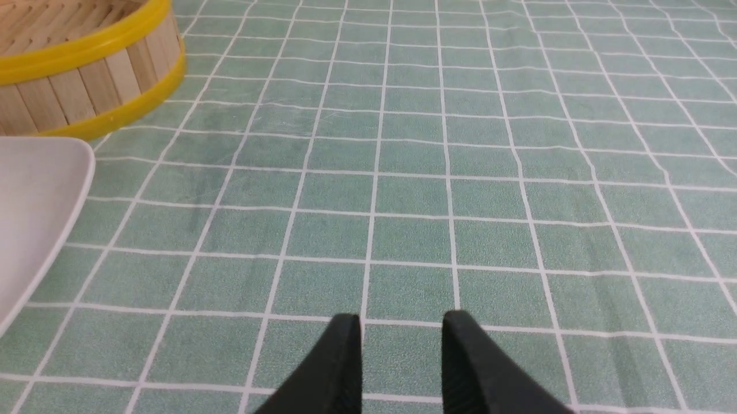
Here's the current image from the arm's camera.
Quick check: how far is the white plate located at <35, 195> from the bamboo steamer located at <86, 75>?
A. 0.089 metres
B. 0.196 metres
A. 0.089 metres
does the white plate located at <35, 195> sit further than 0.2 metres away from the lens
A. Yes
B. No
A. Yes
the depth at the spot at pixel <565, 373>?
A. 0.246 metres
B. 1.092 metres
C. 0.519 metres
A. 0.246 metres
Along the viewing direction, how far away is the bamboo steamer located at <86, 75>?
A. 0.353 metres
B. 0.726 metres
A. 0.353 metres
